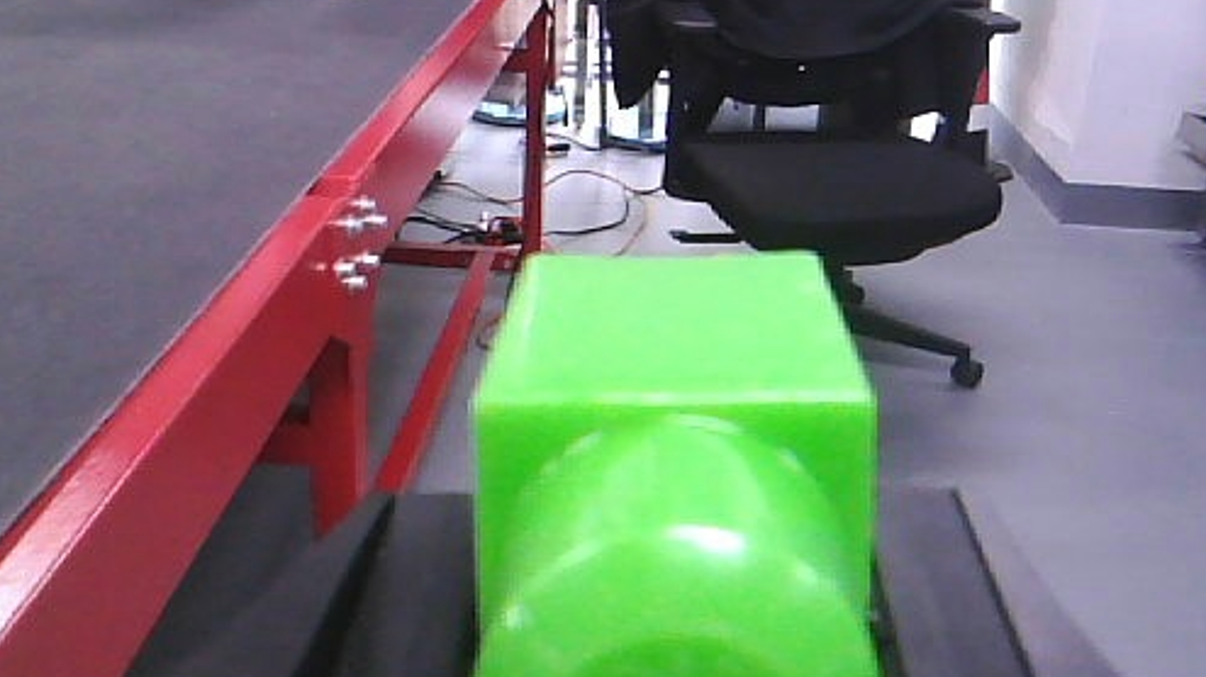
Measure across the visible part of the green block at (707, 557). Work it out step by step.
Physical span ≈ 2.9 cm
Opposite edges: (476, 557), (873, 557)
Span in the image = 873 - 476 = 397 px
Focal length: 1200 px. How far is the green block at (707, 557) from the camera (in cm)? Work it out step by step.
Depth = focal length * physical span / span in the image = 1200 * 2.9 / 397 = 8.8 cm
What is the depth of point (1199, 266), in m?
2.823
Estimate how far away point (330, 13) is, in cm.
154.1
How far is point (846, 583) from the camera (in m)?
0.084
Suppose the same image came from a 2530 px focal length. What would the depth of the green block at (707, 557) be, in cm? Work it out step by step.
Depth = focal length * physical span / span in the image = 2530 * 2.9 / 397 = 18.5 cm
